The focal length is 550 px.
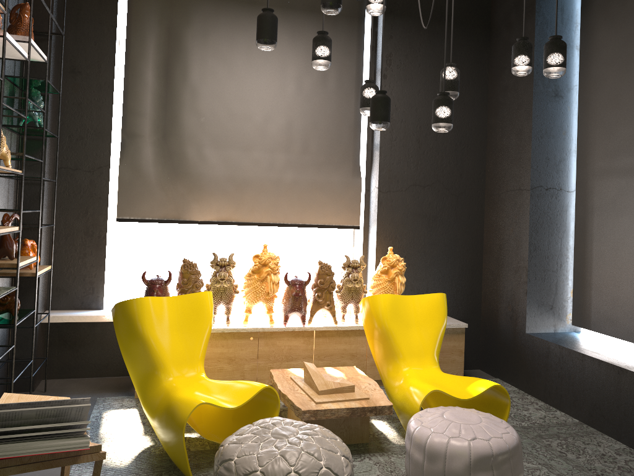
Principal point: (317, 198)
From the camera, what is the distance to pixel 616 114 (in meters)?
4.32

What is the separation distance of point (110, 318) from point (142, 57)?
86.5 inches

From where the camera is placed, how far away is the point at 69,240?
14.8 feet

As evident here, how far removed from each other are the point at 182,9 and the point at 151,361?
301 cm

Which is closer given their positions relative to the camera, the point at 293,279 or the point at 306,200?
the point at 293,279

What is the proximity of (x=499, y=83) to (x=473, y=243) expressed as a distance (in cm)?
152

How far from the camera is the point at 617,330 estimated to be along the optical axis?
422cm

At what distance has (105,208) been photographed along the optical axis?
4595 mm

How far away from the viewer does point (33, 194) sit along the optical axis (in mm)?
4184

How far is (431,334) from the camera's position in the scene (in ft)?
12.8

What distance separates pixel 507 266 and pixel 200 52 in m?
3.32

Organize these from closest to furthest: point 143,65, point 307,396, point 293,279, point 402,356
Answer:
point 307,396
point 402,356
point 293,279
point 143,65

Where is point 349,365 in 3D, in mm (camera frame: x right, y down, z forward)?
(267, 1373, 4503)

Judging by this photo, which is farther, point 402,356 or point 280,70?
point 280,70

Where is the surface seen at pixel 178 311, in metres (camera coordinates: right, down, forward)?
(-0.90, 0.73, 3.53)

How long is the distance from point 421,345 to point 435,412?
89cm

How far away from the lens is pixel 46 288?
14.6ft

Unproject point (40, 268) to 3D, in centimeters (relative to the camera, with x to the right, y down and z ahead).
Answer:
(-200, 51, 396)

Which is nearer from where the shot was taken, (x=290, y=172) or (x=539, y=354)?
(x=539, y=354)

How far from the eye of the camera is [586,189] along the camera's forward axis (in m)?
4.60

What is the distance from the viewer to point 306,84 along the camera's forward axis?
16.7ft

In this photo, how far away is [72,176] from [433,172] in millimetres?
3177

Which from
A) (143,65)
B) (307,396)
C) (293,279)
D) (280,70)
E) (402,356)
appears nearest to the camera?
(307,396)
